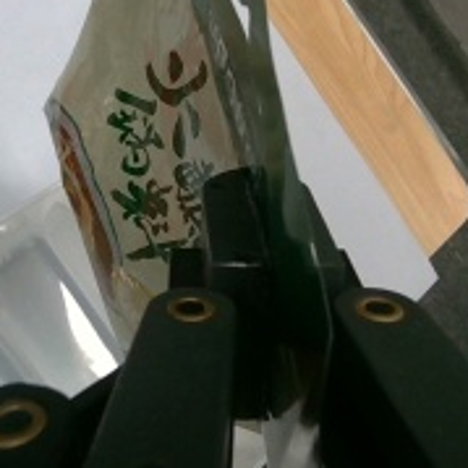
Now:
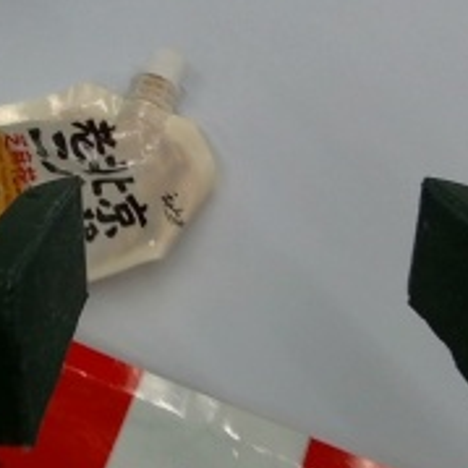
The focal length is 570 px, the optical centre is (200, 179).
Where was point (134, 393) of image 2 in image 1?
out of view
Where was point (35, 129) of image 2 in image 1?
out of view
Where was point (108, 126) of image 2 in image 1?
out of view
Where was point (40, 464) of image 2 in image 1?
out of view
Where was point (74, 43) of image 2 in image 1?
out of view
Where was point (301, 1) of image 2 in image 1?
out of view
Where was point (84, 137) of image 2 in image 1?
out of view
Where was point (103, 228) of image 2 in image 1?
out of view
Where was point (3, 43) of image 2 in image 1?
out of view
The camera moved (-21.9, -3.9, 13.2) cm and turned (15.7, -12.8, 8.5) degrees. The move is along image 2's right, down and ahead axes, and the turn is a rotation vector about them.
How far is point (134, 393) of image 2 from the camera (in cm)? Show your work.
Same point in image 1: out of view, so can't triangulate
Depth by eye: about 18.2 cm
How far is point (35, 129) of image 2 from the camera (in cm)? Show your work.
Same point in image 1: out of view, so can't triangulate
Depth by eye: about 23.3 cm
